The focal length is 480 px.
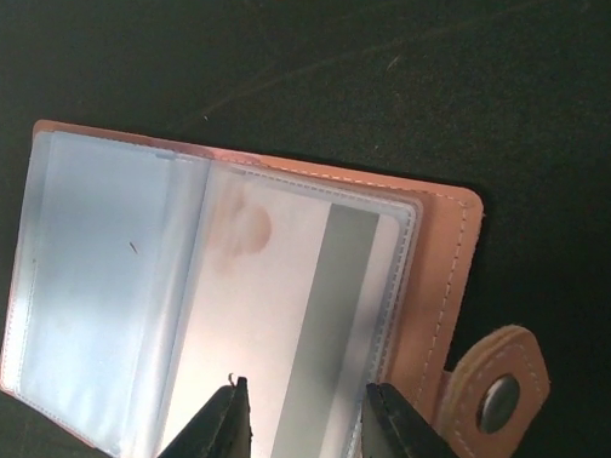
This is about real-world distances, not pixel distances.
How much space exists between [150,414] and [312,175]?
0.272ft

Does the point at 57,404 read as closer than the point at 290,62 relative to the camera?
No

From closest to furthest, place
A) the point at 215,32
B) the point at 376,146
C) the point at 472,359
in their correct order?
the point at 472,359 → the point at 376,146 → the point at 215,32

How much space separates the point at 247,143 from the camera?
0.14 m

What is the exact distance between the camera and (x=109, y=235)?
14.1cm

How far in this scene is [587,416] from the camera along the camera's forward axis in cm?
9.3

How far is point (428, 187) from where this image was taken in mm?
109

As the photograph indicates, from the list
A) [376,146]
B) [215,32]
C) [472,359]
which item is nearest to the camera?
[472,359]

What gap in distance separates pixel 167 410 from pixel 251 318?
1.55 inches

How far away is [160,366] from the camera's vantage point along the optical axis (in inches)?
5.23

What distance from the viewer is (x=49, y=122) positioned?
0.588ft

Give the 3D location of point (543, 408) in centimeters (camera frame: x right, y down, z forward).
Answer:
(4.9, 3.7, 9.7)

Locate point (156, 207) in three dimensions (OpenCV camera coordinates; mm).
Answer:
(-43, -6, 135)

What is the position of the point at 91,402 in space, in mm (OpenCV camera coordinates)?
(-67, 55, 145)

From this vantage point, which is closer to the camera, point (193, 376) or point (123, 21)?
point (193, 376)

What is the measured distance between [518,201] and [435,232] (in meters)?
0.02

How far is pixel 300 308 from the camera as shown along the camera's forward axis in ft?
0.38

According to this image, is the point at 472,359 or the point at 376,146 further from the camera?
the point at 376,146

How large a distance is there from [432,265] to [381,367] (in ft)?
0.08

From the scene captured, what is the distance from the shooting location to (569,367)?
95 millimetres

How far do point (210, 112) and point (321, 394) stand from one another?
87 millimetres

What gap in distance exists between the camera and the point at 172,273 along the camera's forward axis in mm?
133

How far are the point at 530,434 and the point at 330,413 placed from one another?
0.140 feet
